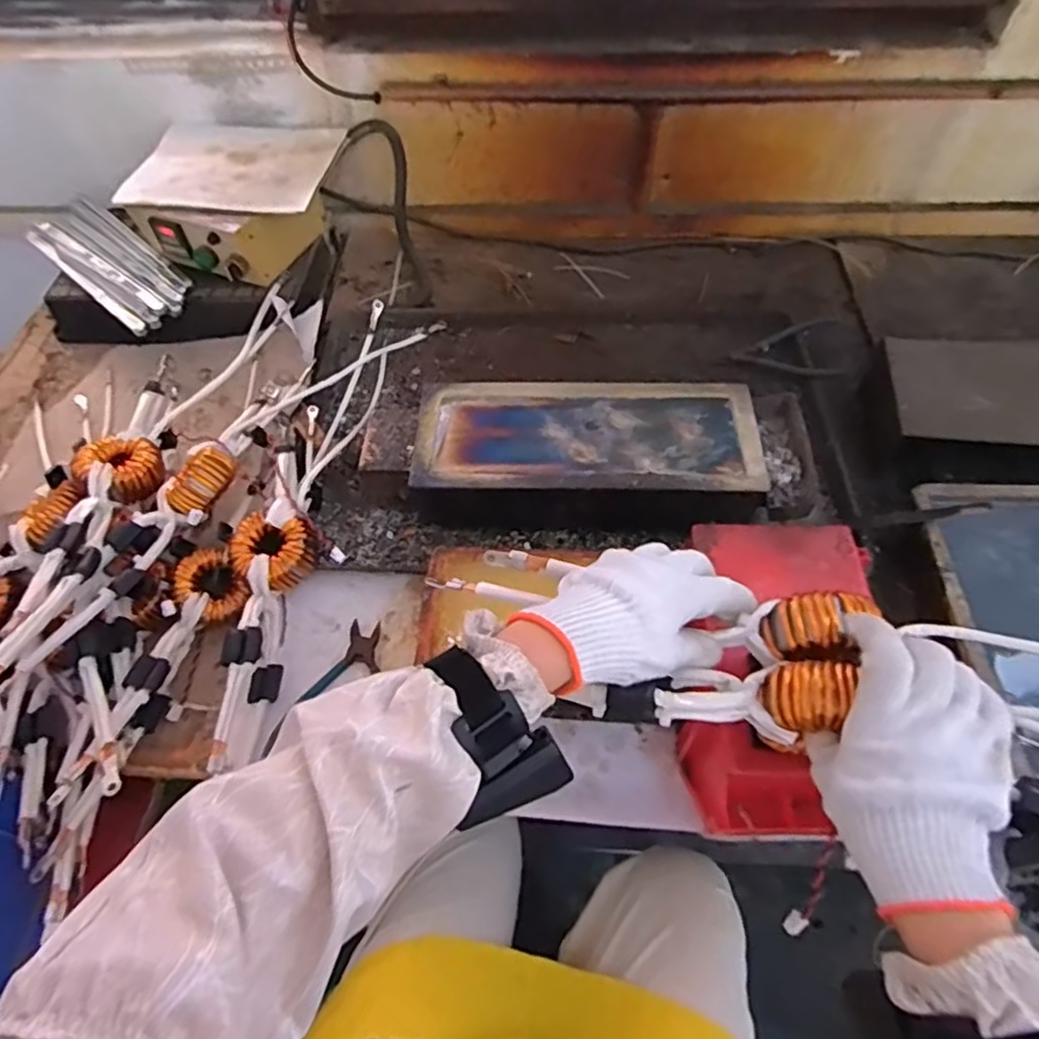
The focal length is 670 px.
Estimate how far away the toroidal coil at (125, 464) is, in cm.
67.7
